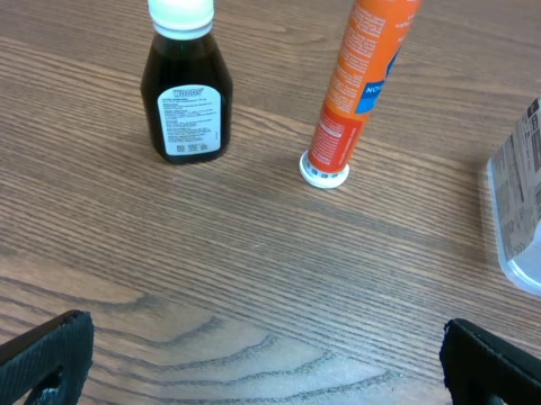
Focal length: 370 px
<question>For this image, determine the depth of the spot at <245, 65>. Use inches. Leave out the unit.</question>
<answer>12.3</answer>
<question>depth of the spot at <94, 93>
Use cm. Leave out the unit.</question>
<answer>27.3</answer>
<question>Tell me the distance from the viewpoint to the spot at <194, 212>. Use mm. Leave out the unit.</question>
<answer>226</answer>
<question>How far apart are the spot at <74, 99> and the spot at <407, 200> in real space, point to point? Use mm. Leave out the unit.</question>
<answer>251</answer>
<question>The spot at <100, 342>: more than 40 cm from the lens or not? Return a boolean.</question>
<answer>False</answer>
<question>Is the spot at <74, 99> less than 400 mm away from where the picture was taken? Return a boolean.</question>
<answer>True</answer>
